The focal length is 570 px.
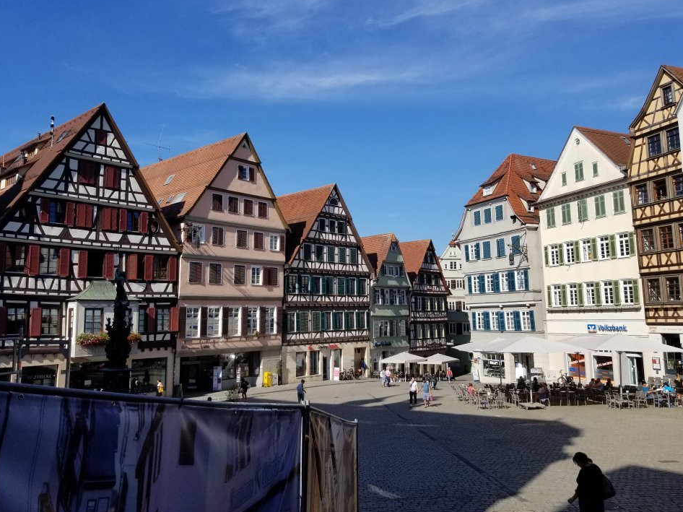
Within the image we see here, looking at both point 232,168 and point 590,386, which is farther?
point 232,168

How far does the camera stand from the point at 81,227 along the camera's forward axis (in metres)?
30.6

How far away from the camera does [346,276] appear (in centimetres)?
4728

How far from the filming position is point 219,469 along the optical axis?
4058 millimetres

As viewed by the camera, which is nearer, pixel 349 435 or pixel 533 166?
pixel 349 435

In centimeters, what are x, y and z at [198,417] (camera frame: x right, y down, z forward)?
(-98, 111, 392)

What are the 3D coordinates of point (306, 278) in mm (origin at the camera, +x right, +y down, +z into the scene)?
(-2698, 1728, 43968)

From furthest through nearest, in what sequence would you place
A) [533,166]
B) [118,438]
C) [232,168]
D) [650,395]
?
[533,166] > [232,168] > [650,395] > [118,438]

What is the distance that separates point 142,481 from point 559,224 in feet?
126

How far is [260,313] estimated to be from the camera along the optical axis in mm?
40185

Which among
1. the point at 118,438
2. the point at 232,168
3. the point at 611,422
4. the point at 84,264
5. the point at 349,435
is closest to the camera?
the point at 118,438

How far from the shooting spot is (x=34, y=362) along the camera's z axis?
2831cm

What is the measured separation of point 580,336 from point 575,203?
1029cm

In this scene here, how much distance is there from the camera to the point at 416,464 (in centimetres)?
1555

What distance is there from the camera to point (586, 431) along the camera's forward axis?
19.8 m

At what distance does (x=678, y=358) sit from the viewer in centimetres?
3005

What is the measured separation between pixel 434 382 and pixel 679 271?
17.7 metres

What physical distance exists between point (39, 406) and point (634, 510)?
37.7 ft

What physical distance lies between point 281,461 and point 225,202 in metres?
34.7

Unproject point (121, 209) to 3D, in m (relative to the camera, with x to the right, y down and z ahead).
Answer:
(-12.44, -2.65, 32.37)

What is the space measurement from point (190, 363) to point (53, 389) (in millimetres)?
35323

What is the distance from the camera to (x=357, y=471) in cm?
766

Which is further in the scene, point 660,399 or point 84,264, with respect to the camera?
point 84,264
